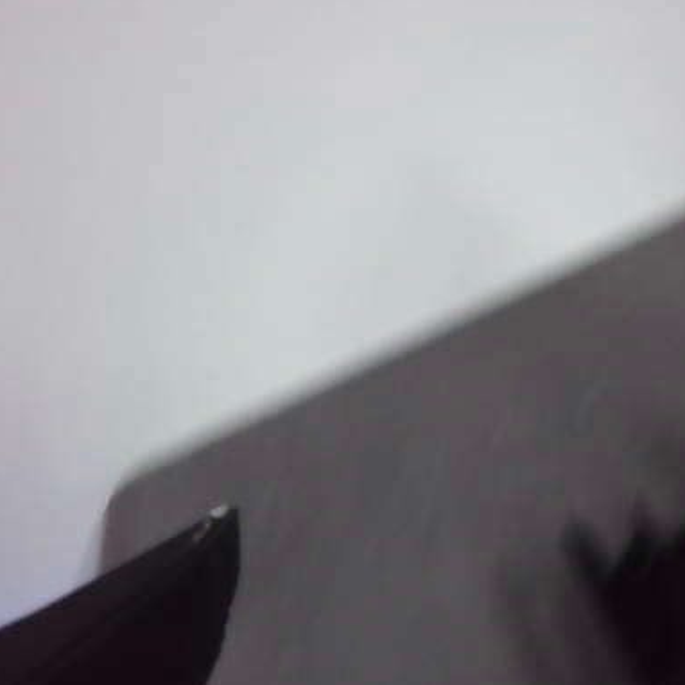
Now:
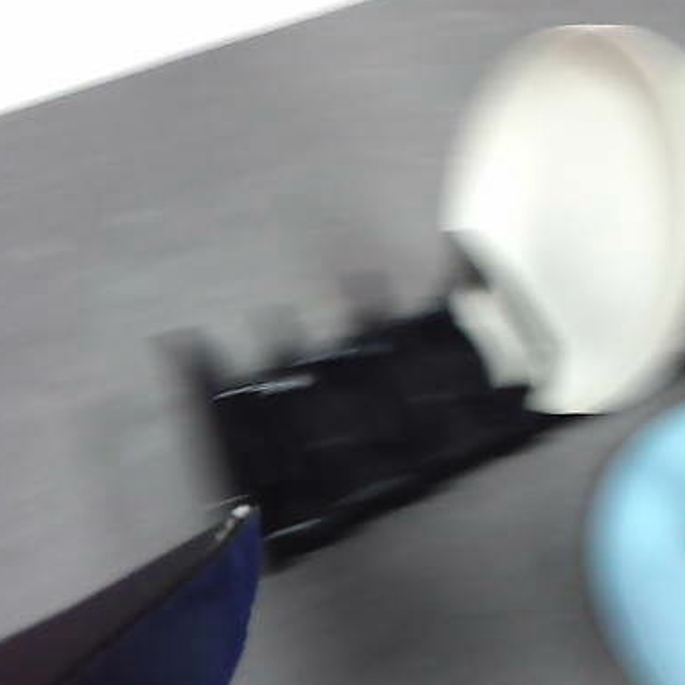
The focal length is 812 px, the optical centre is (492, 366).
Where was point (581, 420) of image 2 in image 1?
out of view
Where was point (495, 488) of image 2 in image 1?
out of view
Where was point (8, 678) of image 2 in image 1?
on the gripper
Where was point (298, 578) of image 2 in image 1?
out of view
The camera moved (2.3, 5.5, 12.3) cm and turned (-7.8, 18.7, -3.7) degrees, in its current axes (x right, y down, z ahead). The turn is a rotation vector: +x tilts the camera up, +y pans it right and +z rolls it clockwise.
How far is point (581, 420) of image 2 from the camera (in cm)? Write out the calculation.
In image 1: out of view, so can't triangulate
Depth by eye ≈ 48.8 cm
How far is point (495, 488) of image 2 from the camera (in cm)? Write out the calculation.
In image 1: out of view, so can't triangulate
Depth by eye ≈ 46.3 cm
